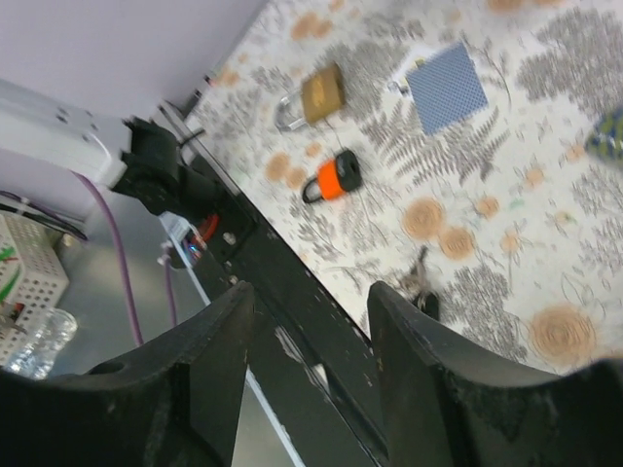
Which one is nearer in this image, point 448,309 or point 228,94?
point 448,309

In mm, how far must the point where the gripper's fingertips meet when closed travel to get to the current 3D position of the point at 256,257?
356

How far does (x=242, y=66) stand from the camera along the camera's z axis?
65.2cm

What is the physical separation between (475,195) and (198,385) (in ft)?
1.097

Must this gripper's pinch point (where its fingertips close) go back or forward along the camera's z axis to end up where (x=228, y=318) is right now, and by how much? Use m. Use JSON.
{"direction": "back", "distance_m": 0.043}

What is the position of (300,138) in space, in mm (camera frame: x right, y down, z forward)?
(-14, -117, 522)

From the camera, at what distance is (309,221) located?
46.9cm

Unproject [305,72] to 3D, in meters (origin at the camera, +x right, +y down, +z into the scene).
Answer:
(-0.008, -0.212, 0.556)

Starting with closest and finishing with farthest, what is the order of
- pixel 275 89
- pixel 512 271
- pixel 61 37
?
1. pixel 512 271
2. pixel 275 89
3. pixel 61 37

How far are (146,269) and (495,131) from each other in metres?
0.505

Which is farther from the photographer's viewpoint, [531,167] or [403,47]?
[403,47]

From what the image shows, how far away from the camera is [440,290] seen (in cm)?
35.6

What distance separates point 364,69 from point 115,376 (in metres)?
0.486

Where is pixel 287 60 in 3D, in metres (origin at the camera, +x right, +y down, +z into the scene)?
(-0.033, -0.240, 0.587)

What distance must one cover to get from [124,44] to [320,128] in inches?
16.29

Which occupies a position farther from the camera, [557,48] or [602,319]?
[557,48]

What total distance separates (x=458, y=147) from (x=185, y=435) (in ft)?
1.221

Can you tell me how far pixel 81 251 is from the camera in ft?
2.560

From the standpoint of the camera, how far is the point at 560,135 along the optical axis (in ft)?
1.108

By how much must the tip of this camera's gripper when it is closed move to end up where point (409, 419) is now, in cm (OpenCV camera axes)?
(2.1, 1.9, -6.1)

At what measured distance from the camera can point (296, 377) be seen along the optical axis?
0.410 meters

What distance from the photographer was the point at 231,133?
613 mm

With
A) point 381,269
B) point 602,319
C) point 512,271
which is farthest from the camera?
point 381,269

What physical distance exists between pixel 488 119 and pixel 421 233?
4.73 inches

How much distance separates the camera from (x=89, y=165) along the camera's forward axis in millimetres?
440

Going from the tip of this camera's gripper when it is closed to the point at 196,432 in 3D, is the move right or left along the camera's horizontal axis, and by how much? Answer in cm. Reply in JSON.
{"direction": "left", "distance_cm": 2.2}

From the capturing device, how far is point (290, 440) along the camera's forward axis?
0.392 metres
